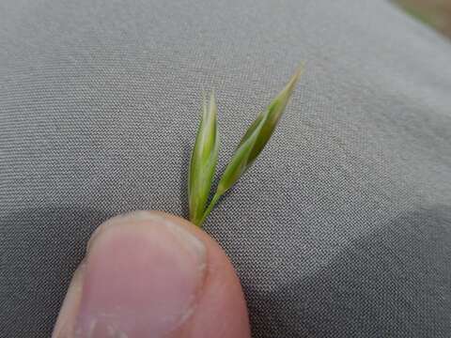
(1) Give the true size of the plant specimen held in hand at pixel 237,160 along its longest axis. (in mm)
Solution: approx. 19 millimeters
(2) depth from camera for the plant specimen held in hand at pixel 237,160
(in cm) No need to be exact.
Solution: approx. 7 centimeters
